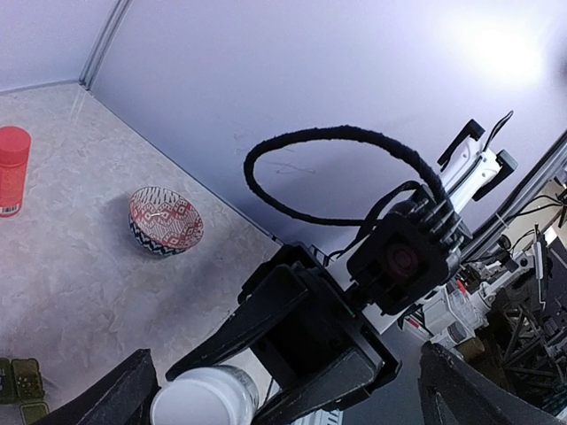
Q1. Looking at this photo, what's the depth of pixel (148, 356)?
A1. Roughly 0.091 metres

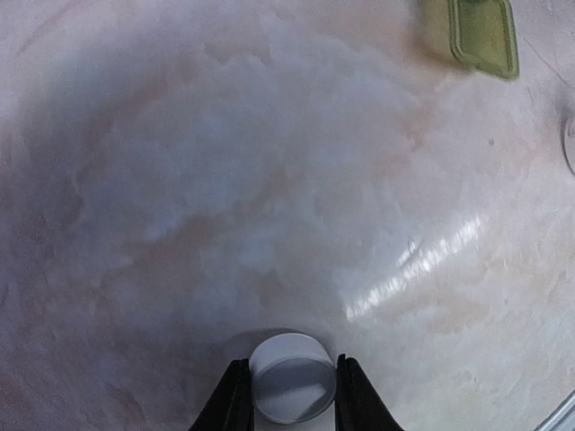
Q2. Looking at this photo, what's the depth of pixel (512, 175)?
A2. Roughly 0.105 metres

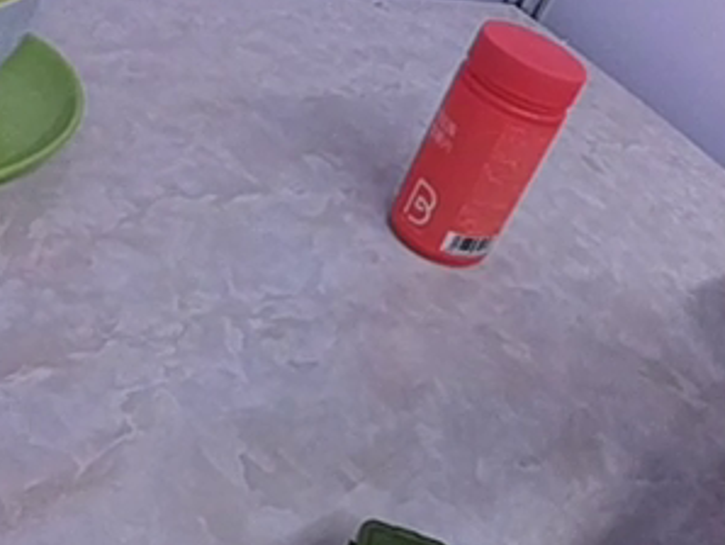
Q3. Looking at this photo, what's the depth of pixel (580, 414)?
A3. Roughly 0.352 metres

